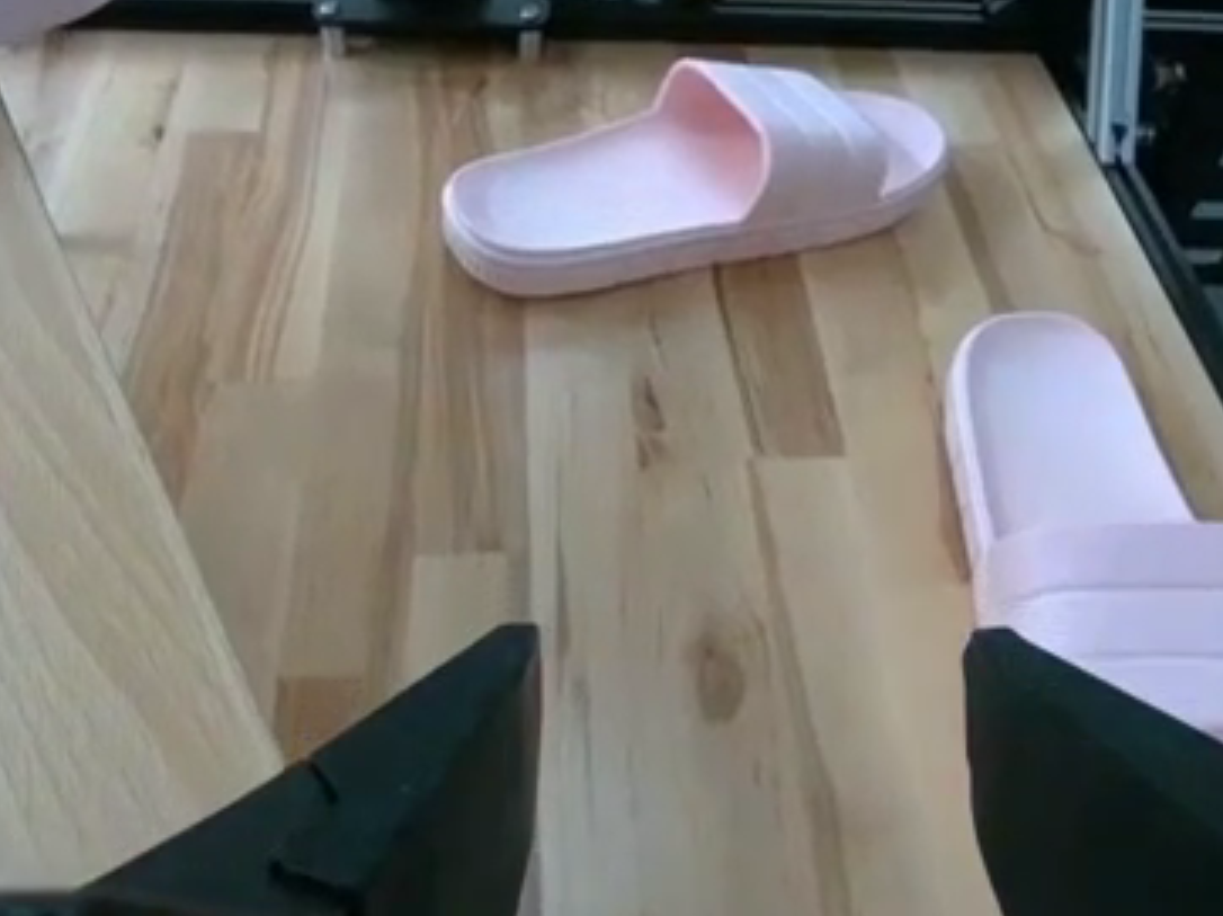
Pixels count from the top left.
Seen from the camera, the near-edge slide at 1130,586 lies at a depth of 0.366 m.
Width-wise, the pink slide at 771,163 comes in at 0.099 m.
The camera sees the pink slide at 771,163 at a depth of 0.486 m.
